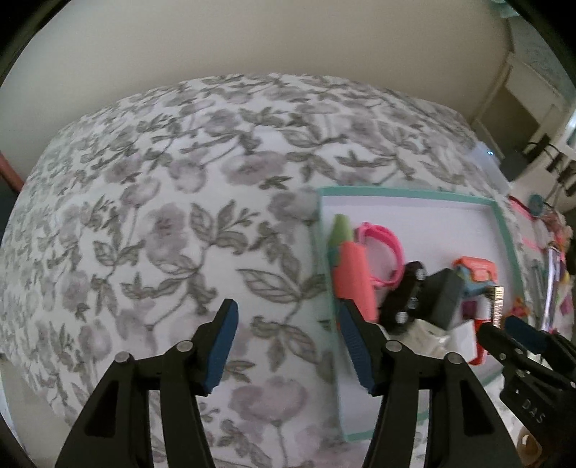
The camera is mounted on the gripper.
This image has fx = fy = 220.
[request] Give an estimate of the distance between pixel x=205, y=200 and pixel x=240, y=342.
a) 6.1 inches
b) 4.3 inches
[reply] a) 6.1 inches
[request] Tell me how far into the scene pixel x=240, y=342 sits, measured from the camera.
a) 7.1 inches
b) 3.4 inches
c) 1.6 inches
[reply] a) 7.1 inches
[request] If you stretched a string from pixel x=427, y=129 straight to the floral bedspread seen at x=151, y=223, how long would it be?
a) 18.5 inches
b) 11.2 inches
[reply] a) 18.5 inches
[request] What's the distance to the floral bedspread seen at x=151, y=223 from the camera position?
a) 16.3 inches
b) 8.7 inches
[reply] b) 8.7 inches
[request] How far does pixel x=166, y=263 sit from pixel x=378, y=225?
a) 19.5 inches
b) 42.7 inches
c) 8.9 inches
d) 93.4 inches
[reply] c) 8.9 inches
[request] Could you estimate how far pixel x=166, y=263 is from the camera?
a) 8.0 inches
b) 11.8 inches
[reply] a) 8.0 inches
